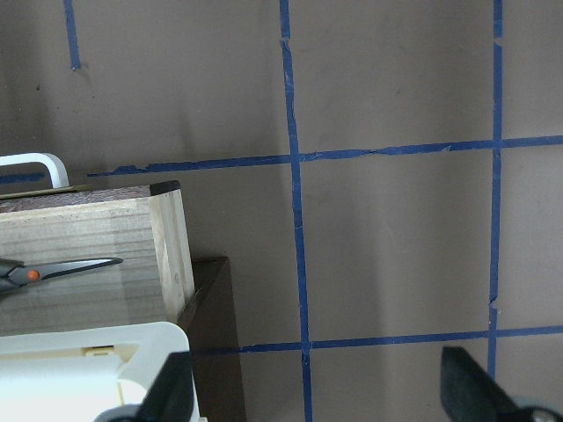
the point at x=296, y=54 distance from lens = 0.47 m.
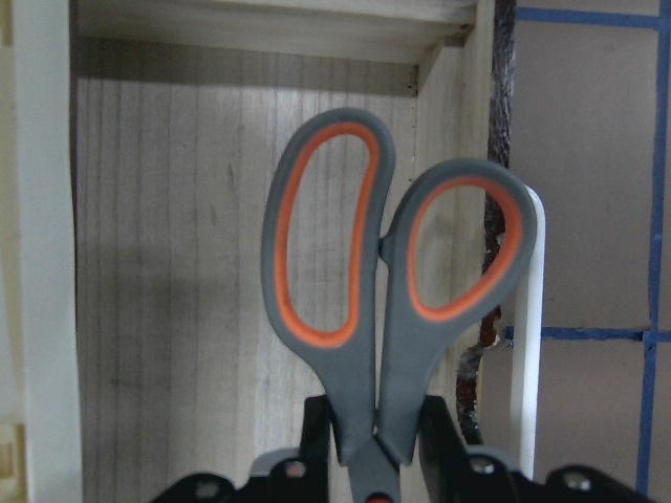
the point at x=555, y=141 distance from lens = 0.37 m.
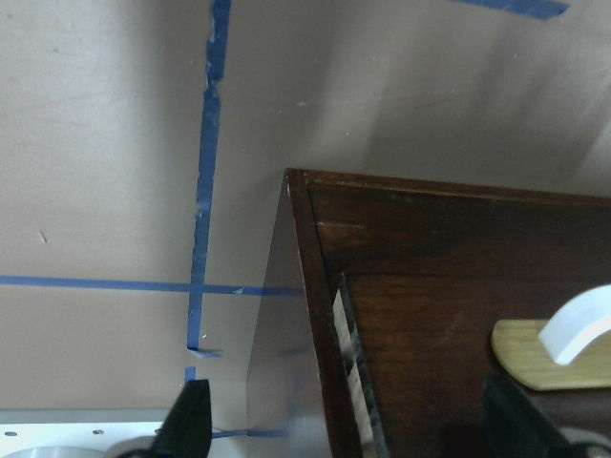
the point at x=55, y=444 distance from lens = 0.45 m.
